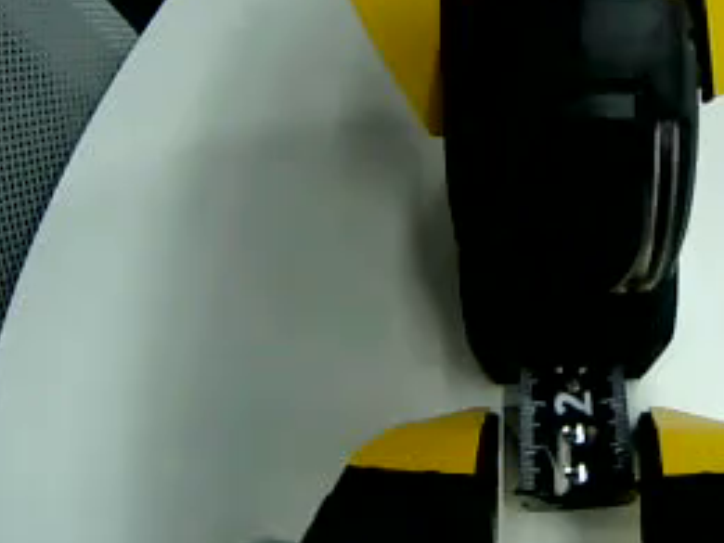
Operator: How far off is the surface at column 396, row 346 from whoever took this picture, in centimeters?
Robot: Depth: 15.2 cm.
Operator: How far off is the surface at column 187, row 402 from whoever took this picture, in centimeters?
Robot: Depth: 16.1 cm.
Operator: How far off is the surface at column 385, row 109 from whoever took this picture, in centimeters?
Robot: Depth: 19.5 cm.
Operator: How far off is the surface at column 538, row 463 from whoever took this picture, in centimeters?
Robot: Depth: 11.5 cm.
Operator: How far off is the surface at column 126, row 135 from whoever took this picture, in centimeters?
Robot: Depth: 22.9 cm.
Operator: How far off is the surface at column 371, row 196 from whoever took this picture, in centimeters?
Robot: Depth: 17.8 cm.
